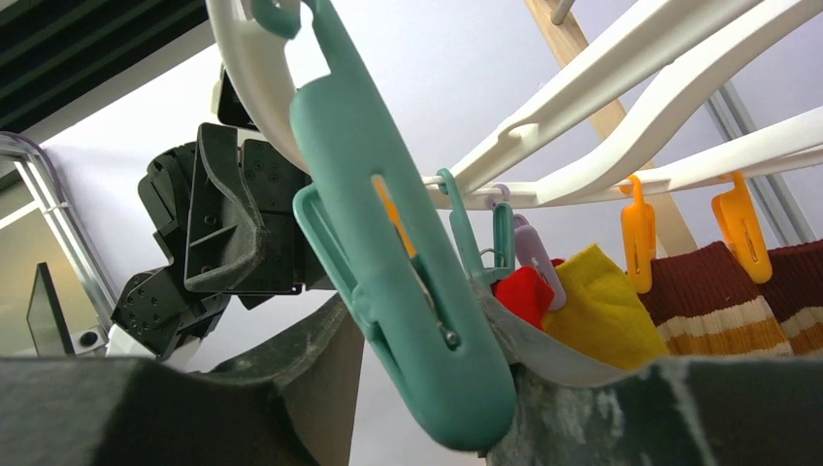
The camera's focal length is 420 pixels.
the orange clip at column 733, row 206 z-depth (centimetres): 22.9
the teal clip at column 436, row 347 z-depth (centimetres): 7.0
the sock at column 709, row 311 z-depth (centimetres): 22.9
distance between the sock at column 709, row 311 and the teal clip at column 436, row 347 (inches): 8.9
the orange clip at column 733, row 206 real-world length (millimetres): 51
